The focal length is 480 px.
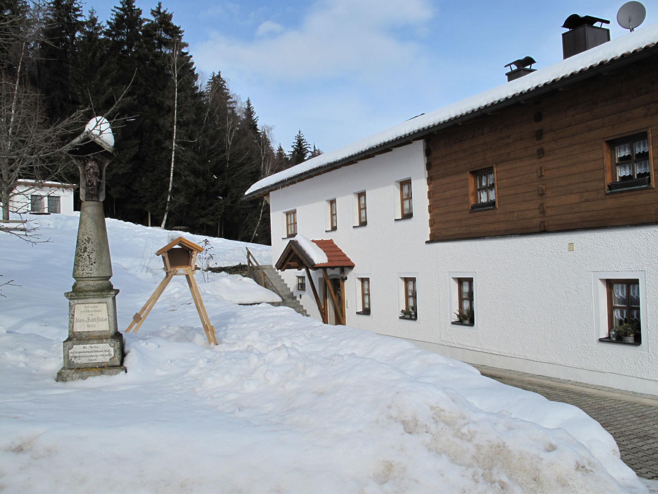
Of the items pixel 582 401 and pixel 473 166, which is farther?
pixel 473 166

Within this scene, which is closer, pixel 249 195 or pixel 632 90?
pixel 632 90

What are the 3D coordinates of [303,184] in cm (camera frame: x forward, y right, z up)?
(1828, -97, 238)

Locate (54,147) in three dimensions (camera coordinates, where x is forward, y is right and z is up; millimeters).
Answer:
(8070, -4632, 1685)

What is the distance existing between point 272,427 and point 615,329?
7.01 meters

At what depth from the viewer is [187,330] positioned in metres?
8.99

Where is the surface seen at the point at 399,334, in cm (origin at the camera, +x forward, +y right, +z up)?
(1358, 200, -250)

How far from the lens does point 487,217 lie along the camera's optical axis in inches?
427

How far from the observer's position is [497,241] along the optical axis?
1055 cm

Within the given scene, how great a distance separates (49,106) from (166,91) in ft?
26.3

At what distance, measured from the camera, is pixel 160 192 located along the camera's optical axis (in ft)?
112

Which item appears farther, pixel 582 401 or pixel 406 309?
pixel 406 309

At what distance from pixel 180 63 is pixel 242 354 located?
3309 cm

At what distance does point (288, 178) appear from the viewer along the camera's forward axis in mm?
17859

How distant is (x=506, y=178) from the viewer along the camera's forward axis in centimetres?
1042

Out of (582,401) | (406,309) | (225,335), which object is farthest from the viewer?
(406,309)

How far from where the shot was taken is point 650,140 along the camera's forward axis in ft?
26.2

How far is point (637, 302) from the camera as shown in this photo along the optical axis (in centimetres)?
830

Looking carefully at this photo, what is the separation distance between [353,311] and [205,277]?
796 centimetres

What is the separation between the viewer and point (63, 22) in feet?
29.1

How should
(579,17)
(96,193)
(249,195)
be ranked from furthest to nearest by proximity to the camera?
1. (249,195)
2. (579,17)
3. (96,193)

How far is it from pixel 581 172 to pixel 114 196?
106 feet

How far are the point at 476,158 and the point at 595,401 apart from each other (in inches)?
226
